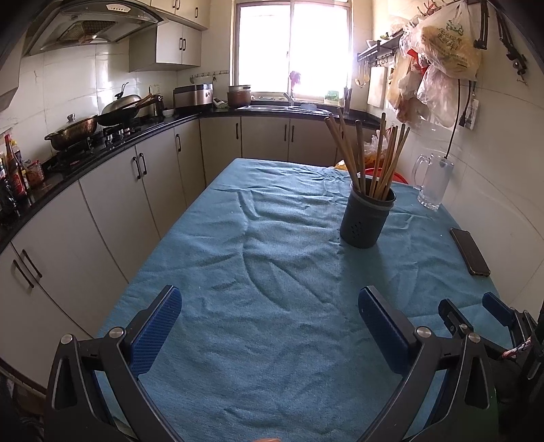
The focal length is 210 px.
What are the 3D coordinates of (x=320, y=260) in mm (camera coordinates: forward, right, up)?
(321, 79, -53)

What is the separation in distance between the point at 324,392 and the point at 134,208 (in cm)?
114.3

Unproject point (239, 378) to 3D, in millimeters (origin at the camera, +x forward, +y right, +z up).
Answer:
(173, -32, -157)

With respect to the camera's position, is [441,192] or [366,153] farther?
[366,153]

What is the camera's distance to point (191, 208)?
41.6 cm

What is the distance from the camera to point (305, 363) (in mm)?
191

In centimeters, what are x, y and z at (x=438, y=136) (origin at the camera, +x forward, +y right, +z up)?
(62.4, 73.1, 39.3)

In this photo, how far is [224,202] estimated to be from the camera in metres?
0.442

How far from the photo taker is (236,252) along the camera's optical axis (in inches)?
12.88

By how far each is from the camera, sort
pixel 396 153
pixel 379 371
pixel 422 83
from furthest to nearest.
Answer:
pixel 422 83 → pixel 396 153 → pixel 379 371

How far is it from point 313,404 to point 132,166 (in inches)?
45.38

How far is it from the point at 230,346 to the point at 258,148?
1.535 meters

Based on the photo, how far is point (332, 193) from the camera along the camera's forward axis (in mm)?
500

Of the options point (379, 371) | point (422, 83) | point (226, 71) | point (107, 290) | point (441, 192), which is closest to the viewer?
point (379, 371)

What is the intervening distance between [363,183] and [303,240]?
0.459 ft

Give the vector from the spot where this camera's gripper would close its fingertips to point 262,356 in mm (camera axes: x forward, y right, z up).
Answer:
(66, -8, -107)

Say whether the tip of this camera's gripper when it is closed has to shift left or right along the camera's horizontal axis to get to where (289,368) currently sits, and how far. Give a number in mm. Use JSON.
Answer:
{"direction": "right", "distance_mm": 20}

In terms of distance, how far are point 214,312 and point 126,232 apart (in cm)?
96.0

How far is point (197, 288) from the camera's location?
0.265 meters

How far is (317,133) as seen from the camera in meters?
1.397

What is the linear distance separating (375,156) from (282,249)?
1.185m

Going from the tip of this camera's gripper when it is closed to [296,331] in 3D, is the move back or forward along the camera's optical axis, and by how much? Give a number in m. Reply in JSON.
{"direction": "forward", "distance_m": 0.094}

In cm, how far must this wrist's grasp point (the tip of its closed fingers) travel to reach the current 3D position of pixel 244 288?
15.5

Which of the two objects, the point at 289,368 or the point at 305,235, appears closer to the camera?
the point at 289,368

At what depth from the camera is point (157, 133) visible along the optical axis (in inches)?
39.93

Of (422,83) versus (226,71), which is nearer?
(422,83)

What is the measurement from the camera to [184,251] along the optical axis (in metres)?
0.317
